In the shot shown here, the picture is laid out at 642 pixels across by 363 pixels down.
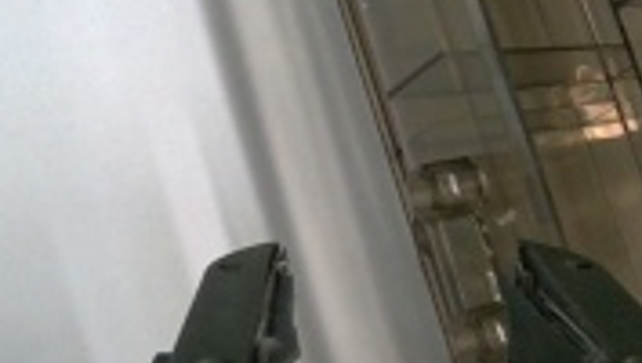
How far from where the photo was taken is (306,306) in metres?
0.175

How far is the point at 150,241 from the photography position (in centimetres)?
16.5

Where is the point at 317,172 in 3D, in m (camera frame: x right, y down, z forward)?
(-0.001, -0.002, 0.189)

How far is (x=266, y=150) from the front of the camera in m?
0.185

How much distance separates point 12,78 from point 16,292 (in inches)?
1.76

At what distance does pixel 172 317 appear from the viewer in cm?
16.1

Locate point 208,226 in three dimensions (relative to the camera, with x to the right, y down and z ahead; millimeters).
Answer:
(-24, 10, 172)

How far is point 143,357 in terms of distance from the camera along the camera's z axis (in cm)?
15.6

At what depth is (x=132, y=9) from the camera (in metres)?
0.182

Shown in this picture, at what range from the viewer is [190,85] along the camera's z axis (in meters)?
0.182

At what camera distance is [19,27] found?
16.9 centimetres

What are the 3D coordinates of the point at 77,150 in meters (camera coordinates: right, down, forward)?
(-0.050, -0.006, 0.165)

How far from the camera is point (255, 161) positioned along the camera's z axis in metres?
0.183
